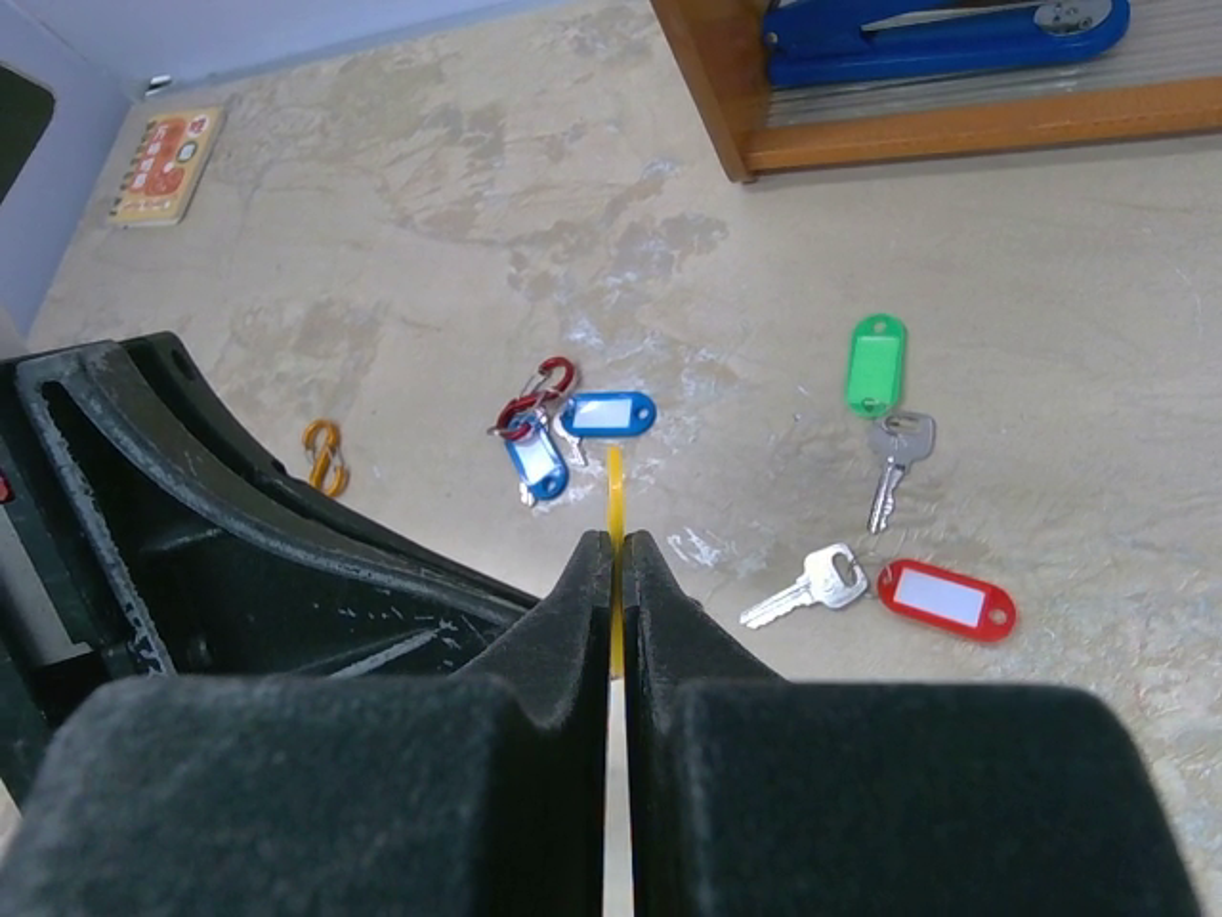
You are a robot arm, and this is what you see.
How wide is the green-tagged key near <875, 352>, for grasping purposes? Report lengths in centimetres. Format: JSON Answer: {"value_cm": 2.1}
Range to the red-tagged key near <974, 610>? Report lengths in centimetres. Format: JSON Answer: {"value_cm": 27.2}
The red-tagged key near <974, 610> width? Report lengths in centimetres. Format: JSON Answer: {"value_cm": 2.0}
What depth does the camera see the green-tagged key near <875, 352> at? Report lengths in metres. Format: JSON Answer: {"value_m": 0.320}
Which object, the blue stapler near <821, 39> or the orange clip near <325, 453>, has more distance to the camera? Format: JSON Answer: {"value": "orange clip"}
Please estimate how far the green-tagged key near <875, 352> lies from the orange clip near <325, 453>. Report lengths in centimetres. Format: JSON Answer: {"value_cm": 30.3}
